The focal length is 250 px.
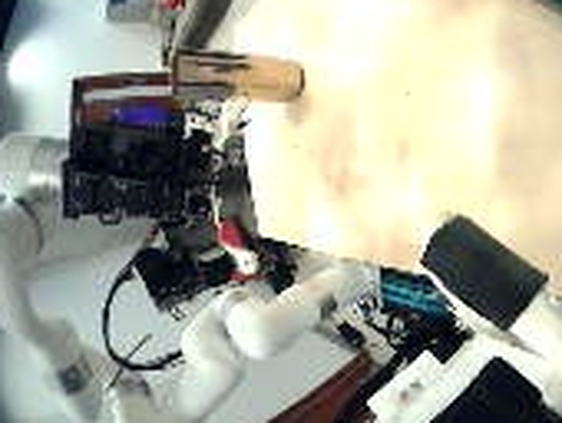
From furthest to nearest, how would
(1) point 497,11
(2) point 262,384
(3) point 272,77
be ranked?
(2) point 262,384 > (3) point 272,77 > (1) point 497,11

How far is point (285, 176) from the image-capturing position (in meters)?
0.688

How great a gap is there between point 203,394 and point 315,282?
307 millimetres

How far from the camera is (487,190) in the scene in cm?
26.5

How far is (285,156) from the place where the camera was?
2.200 feet

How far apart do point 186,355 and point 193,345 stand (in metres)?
0.027

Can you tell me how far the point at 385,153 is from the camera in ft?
1.326

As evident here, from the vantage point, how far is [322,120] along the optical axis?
52.2 centimetres

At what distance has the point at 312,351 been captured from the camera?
168.2 centimetres

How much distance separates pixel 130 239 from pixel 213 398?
2463 mm

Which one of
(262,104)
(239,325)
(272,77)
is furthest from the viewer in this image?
(262,104)

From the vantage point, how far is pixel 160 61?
134.79 inches

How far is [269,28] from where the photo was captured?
62.0 cm

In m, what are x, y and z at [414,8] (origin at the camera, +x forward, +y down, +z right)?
(0.281, -0.327, 0.193)

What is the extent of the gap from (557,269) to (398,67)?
1.296 ft

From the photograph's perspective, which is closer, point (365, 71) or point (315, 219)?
point (365, 71)

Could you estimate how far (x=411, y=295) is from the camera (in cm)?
47.4

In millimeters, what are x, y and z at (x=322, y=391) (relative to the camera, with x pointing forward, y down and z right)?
(1419, 1177, 203)

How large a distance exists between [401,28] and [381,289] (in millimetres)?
543

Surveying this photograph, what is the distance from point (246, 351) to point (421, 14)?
643 mm

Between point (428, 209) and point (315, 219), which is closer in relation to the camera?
point (428, 209)

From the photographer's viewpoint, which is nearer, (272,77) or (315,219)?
(272,77)

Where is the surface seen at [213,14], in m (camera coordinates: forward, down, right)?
(2.492, -2.276, -0.945)
